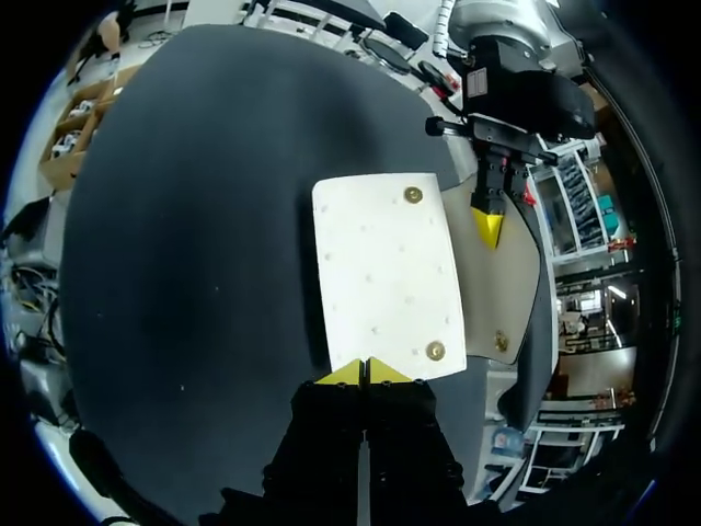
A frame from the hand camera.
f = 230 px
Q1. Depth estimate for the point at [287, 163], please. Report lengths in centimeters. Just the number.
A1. 24.8

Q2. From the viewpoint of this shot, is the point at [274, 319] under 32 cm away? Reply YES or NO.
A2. YES

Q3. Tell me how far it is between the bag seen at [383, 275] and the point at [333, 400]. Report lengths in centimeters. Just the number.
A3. 13.4

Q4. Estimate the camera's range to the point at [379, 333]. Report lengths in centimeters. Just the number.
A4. 19.2

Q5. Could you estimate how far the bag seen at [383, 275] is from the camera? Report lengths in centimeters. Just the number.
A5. 19.9

